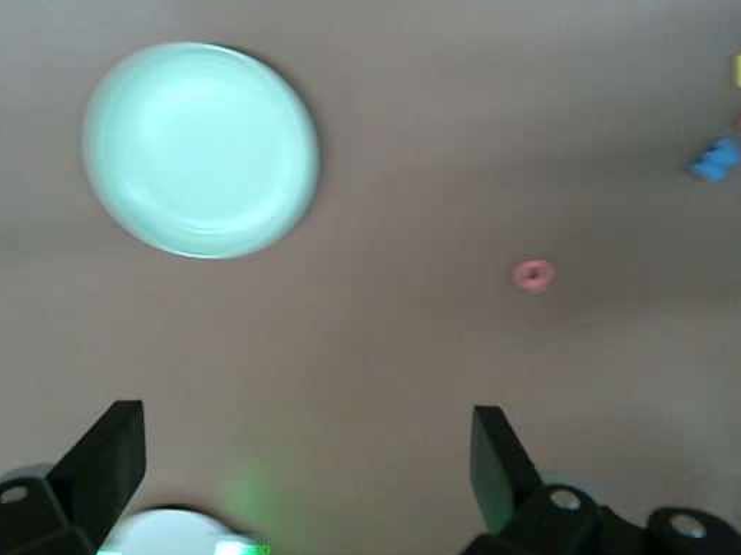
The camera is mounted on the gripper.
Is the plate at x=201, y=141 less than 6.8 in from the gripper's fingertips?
no

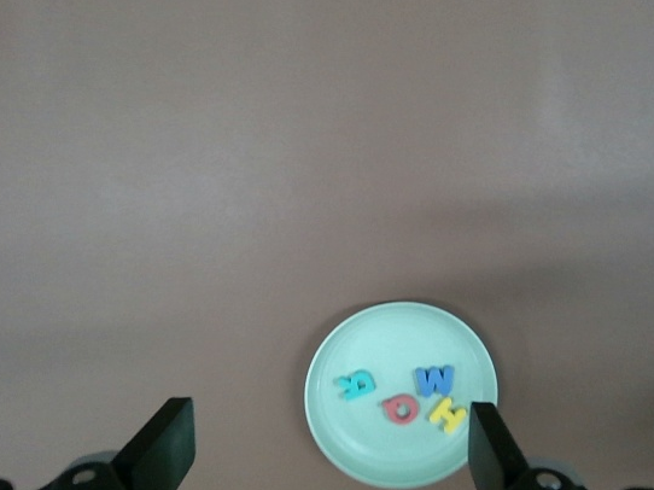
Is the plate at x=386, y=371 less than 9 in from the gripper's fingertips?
no

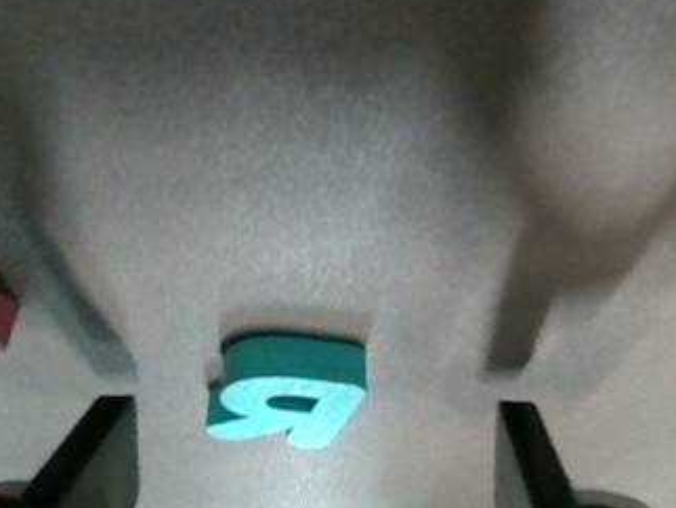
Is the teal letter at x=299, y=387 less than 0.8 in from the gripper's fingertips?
no

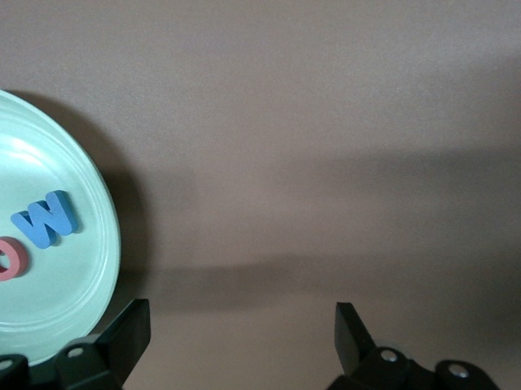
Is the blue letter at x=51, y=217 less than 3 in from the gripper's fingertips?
no

